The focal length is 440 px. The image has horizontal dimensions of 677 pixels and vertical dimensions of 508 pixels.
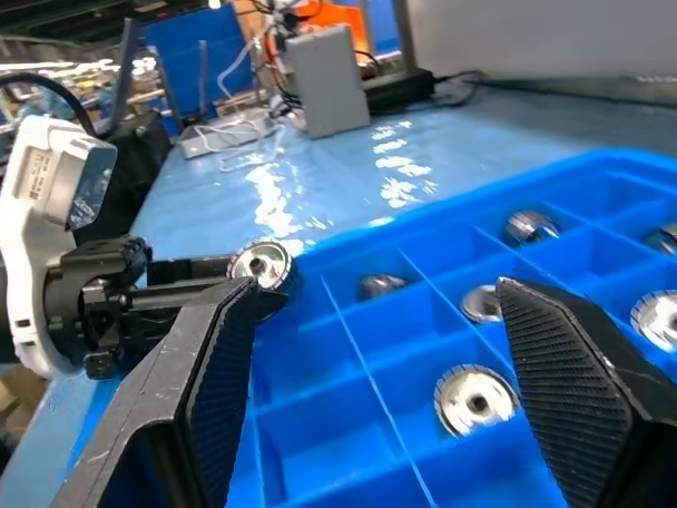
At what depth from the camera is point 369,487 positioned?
0.154 m

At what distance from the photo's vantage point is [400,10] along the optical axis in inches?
42.86

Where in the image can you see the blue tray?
[602, 211]

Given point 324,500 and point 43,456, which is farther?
point 43,456

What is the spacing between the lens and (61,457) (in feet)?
0.768

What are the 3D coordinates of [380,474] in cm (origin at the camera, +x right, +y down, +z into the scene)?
(1.5, 7.8, 15.4)

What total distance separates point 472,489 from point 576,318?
0.118m

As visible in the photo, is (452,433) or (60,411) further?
(60,411)

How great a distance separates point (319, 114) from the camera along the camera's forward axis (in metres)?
0.807

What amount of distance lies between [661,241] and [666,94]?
1.320 feet

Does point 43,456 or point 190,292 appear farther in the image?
point 43,456

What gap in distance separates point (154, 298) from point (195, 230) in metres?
0.364

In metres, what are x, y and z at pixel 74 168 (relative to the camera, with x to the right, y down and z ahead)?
(-0.112, -0.036, 0.182)

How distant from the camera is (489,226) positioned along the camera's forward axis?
11.94 inches

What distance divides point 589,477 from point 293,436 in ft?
0.496

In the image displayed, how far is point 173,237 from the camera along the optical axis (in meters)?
0.524

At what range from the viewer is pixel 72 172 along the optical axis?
18.2cm

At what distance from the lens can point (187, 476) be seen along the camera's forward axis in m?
0.064
